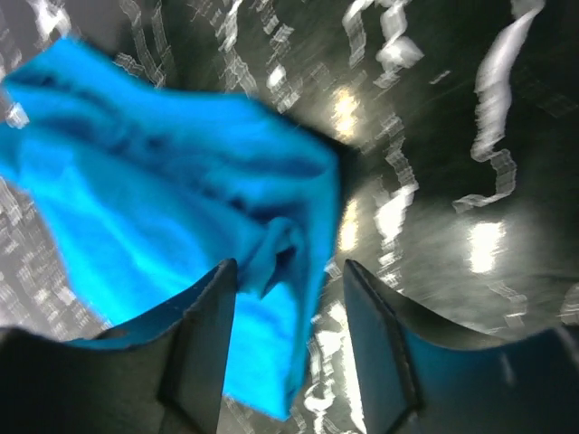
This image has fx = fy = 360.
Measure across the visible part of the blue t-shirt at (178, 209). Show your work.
Actual size ≈ 22.0 cm
Endpoints: (29, 119), (319, 295)
Apparent size = √((319 − 29)² + (295 − 119)²) = 339 px
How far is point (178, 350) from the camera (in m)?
0.075
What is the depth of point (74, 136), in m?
0.214
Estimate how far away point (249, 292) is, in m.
0.162
